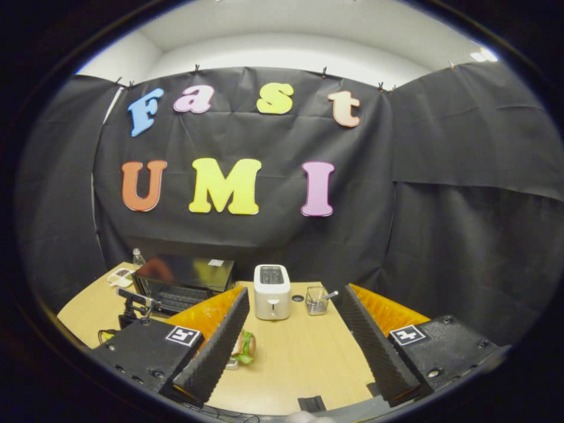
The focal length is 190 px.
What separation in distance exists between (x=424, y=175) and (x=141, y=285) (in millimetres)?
1242

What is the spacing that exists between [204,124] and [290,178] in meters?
0.559

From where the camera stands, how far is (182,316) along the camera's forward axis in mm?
86

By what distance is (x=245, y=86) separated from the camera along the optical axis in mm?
825

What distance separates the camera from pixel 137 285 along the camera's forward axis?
44.1 cm

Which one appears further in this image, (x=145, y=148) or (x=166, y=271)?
(x=145, y=148)

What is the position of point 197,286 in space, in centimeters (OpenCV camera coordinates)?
(-24.4, 24.3, 46.5)

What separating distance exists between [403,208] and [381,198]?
13.8 cm

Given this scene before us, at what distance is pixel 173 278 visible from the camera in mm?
488

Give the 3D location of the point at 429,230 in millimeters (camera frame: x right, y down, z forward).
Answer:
(655, 90, 654)

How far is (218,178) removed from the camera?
2.870ft

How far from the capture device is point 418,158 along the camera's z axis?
2.330ft

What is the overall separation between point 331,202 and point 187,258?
727 millimetres

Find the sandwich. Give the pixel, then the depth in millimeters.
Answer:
(243,346), 341 millimeters

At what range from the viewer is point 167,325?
0.067 m

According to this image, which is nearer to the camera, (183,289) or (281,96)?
(183,289)

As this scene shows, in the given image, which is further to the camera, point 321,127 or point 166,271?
point 321,127

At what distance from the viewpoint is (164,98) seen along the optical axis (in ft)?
2.487
